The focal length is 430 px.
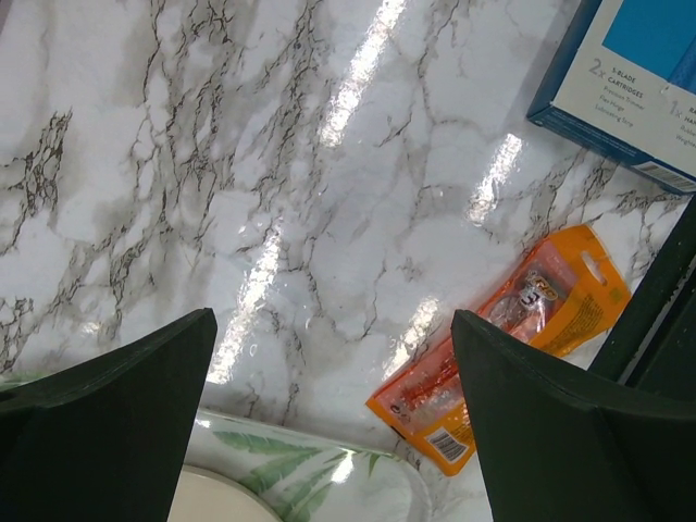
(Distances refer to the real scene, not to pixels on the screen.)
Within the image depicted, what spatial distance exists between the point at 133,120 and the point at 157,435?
223 millimetres

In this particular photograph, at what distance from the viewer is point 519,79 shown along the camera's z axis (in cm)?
26.5

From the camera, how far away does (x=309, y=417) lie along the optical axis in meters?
0.288

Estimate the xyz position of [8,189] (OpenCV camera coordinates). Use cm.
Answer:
(-21.6, -4.8, 26.5)

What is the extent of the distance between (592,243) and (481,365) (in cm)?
19.1

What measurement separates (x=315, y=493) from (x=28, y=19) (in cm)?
35.0

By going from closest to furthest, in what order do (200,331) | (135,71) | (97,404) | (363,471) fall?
(97,404)
(200,331)
(135,71)
(363,471)

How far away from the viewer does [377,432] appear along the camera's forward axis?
29.0cm

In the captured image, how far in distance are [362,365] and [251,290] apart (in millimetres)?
89

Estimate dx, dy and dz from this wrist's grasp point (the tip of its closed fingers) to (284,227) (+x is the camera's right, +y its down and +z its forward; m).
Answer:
(-0.036, -0.043, 0.123)

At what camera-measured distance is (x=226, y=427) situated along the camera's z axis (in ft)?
0.927

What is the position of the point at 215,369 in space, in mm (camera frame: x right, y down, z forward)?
(-90, 68, 282)

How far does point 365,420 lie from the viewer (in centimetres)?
28.9

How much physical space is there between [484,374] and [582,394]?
1.64 inches

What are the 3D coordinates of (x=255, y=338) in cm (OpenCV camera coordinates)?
(-6.3, 4.8, 28.1)

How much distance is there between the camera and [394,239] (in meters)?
0.275

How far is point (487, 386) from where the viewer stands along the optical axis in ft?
0.375

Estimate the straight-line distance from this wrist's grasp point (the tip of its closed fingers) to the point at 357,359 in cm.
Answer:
14.2

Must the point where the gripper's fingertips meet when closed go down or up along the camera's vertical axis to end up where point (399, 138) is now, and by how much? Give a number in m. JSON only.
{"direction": "up", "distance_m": 0.099}

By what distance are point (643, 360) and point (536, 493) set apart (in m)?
0.264

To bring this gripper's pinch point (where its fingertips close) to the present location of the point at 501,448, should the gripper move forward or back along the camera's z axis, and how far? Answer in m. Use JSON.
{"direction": "back", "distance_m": 0.045}

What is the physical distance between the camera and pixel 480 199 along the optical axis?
0.274 meters

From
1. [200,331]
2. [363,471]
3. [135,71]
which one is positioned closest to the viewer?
[200,331]

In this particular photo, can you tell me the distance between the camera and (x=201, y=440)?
283 mm

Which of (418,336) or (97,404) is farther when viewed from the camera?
(418,336)

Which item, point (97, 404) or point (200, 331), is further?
point (200, 331)

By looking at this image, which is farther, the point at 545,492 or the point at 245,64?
the point at 245,64
